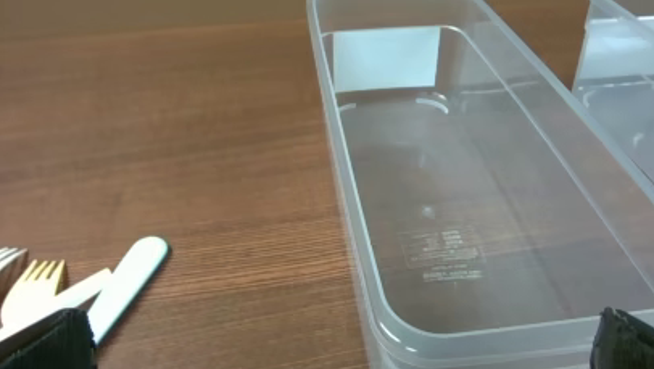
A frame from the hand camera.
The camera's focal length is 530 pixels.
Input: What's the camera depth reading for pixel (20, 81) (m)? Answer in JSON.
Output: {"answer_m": 0.50}
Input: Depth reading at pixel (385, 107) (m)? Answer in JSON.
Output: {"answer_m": 0.45}
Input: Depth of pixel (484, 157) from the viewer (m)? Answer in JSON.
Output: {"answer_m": 0.39}
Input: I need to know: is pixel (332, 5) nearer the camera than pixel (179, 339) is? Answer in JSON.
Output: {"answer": false}
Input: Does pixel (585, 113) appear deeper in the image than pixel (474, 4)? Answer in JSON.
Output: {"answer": false}
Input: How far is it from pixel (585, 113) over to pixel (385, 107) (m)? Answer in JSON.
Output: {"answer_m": 0.20}
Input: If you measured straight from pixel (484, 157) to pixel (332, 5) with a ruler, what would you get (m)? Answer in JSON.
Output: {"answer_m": 0.16}
